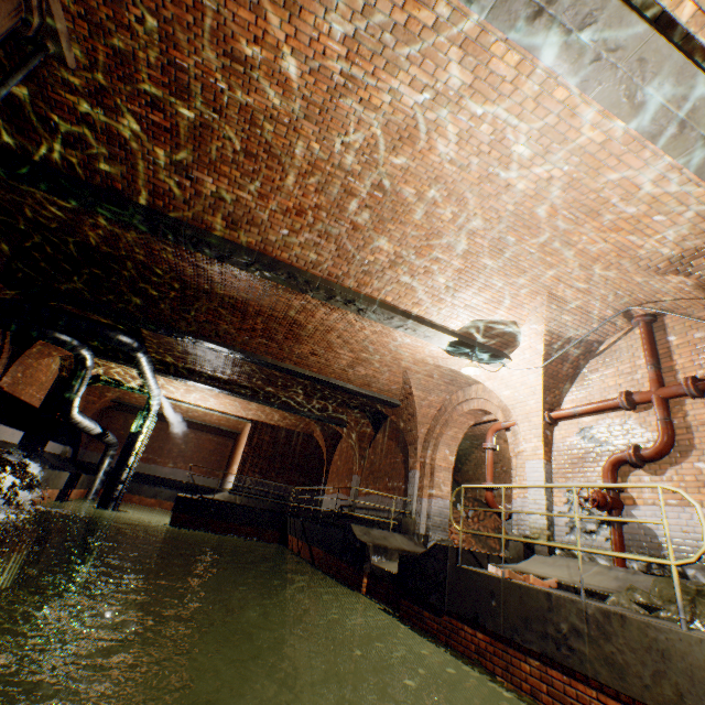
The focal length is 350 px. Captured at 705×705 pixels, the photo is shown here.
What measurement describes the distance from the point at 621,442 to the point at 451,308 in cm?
393

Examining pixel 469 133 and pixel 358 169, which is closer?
pixel 469 133

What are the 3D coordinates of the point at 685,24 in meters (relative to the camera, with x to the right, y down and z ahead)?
(2.73, -2.69, 2.89)

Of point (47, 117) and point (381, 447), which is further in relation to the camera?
point (381, 447)

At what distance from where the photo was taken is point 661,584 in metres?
4.71

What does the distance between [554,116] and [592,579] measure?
6519 millimetres

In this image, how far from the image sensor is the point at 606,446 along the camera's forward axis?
6.67 meters

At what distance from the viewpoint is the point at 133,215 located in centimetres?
599

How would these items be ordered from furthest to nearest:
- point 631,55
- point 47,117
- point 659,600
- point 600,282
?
point 600,282
point 47,117
point 659,600
point 631,55

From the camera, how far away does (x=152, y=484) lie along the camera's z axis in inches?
952

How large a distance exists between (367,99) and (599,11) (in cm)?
221

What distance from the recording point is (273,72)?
404 centimetres

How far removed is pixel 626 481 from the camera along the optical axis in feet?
20.3

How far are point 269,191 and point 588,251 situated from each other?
5088 millimetres

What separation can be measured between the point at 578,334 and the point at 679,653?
5.38m

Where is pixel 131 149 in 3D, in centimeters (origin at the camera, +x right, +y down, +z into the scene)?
(-326, -300, 521)

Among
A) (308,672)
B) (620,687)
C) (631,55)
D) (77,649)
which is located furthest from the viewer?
(77,649)

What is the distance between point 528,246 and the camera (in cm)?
566

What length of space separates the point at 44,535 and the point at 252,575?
9.29 m

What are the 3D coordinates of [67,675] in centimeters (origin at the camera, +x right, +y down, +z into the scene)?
(-841, 954, 1041)

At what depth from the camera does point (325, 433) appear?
19922 millimetres

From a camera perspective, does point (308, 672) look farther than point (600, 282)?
Yes

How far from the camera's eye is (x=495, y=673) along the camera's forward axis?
15.9ft
